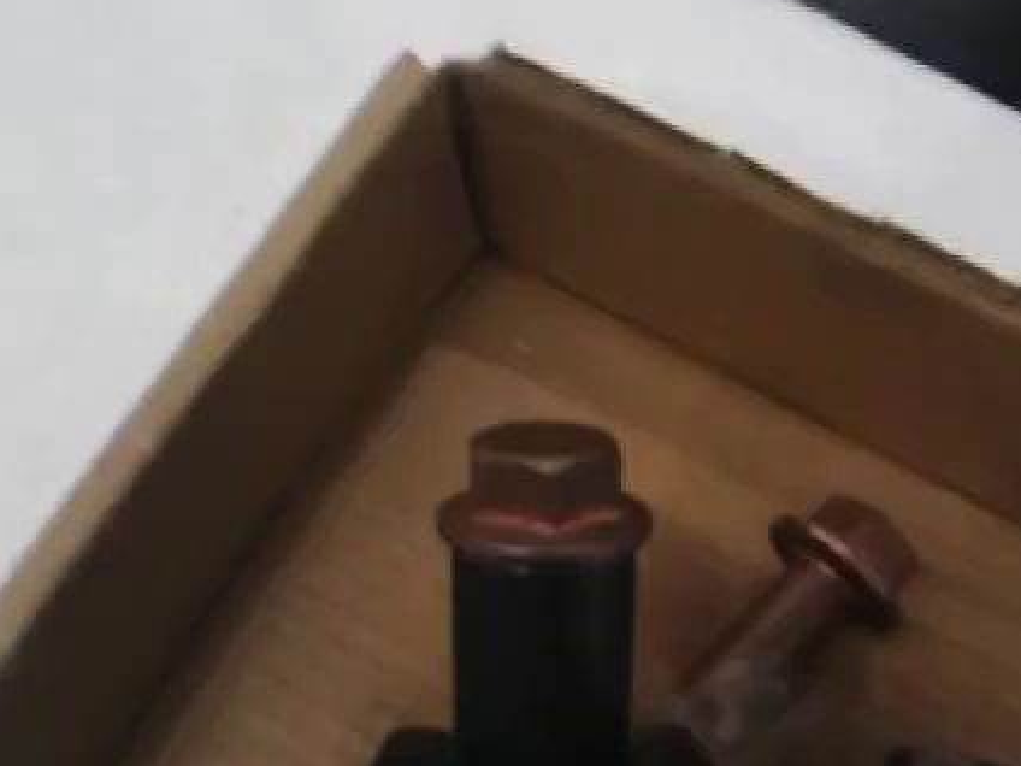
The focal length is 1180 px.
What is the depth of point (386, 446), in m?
0.175
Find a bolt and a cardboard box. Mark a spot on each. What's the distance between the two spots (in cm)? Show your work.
Bolt: at (851, 562), depth ≈ 15.9 cm
Cardboard box: at (506, 244), depth ≈ 17.9 cm
Gap in the image plane ≈ 6.6 cm
Depth gap = 17.9 - 15.9 = 2.0 cm
Distance = sqrt(gap in the image plane^2 + depth gap^2) = sqrt(6.6^2 + 2.0^2) = 6.9 cm
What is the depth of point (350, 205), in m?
0.149
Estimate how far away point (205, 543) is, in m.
0.158
